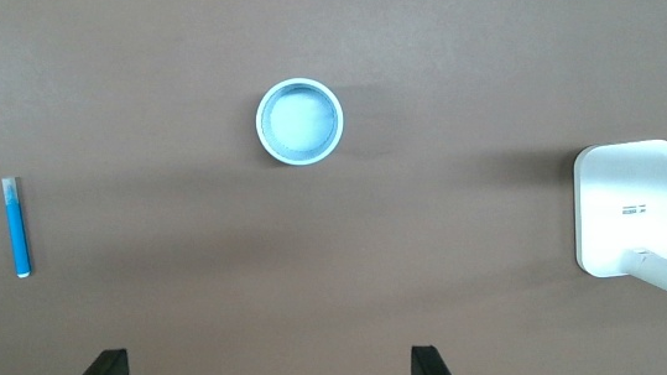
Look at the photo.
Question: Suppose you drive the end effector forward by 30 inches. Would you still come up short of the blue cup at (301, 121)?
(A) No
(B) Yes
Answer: A

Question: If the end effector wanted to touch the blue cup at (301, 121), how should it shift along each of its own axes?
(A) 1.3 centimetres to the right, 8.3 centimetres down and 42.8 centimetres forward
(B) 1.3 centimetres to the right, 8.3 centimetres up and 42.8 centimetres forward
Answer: B

